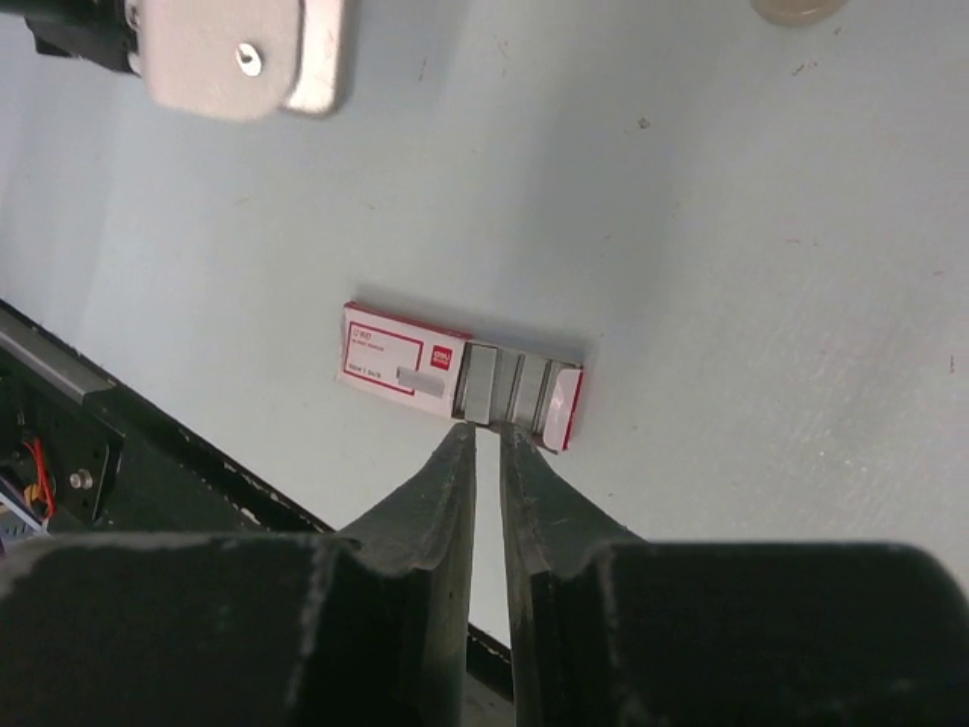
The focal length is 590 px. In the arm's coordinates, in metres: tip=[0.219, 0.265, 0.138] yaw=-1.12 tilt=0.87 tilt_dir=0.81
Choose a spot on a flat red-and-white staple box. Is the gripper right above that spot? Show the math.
Flat red-and-white staple box: at (406, 362)
Where the gripper would land: (597, 382)
Offset right in the image ~ -0.089 m
Offset up in the image ~ 0.007 m
Image right, in the arm's axes = (cos(yaw), sin(yaw)) = (cos(-1.12), sin(-1.12)) = (0.436, -0.900)
Image up, in the arm's axes = (-sin(yaw), cos(yaw)) = (0.900, 0.436)
Move = offset right * image right + offset up * image up = -0.089 * (0.436, -0.900) + 0.007 * (0.900, 0.436) = (-0.033, 0.083) m
New position = tip + move = (0.219, 0.265) + (-0.033, 0.083) = (0.186, 0.348) m
Length of the move = sqrt((-0.033)**2 + 0.083**2) = 0.089 m
Lined up (within 0.02 m)? 0.089 >= 0.02, so no
